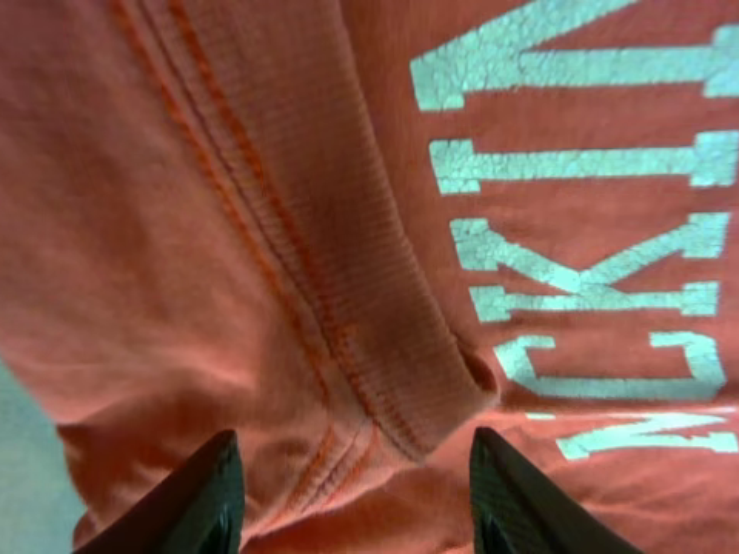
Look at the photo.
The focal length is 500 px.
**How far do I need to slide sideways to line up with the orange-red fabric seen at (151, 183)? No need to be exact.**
3cm left to line up with the orange-red fabric seen at (151, 183).

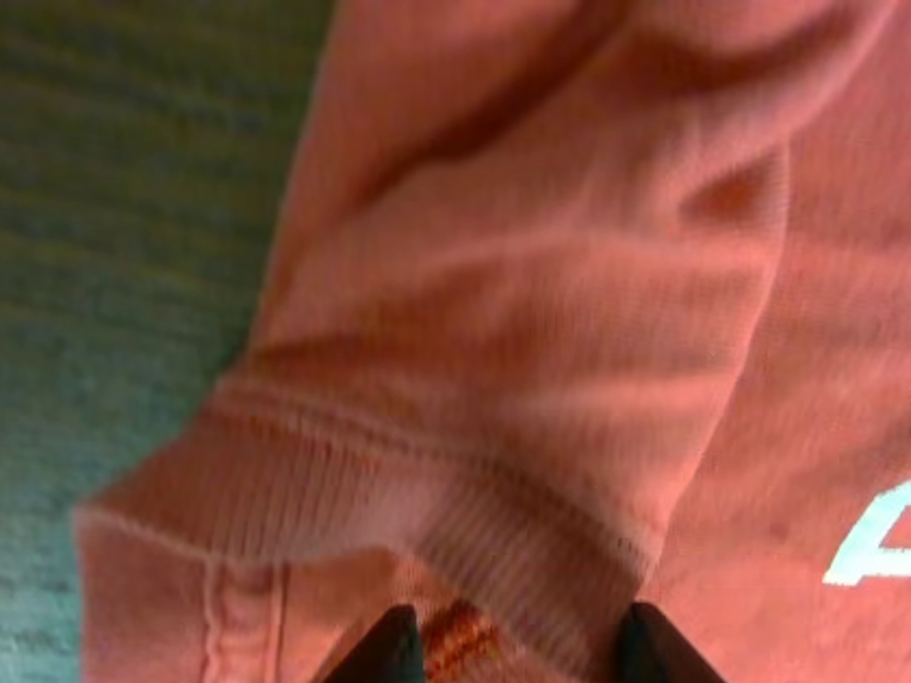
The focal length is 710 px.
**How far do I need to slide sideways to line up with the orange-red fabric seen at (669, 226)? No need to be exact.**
2cm right to line up with the orange-red fabric seen at (669, 226).

